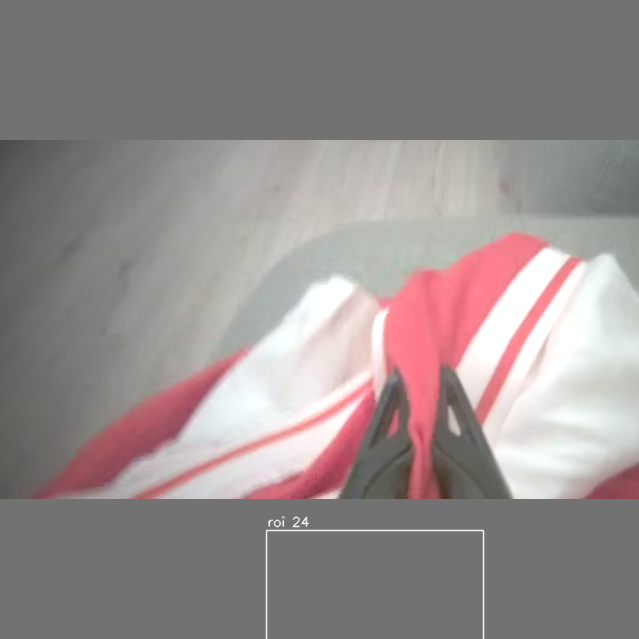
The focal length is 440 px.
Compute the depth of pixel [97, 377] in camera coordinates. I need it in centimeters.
78.9 cm
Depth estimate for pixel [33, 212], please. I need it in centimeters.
118.6 cm
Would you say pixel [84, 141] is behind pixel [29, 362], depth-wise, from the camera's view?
yes
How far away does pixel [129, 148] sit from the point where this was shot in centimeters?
130.2 cm
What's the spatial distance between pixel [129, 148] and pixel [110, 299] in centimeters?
58.0 cm
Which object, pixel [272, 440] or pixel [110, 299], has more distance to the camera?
pixel [110, 299]
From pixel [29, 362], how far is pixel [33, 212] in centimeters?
49.8 cm
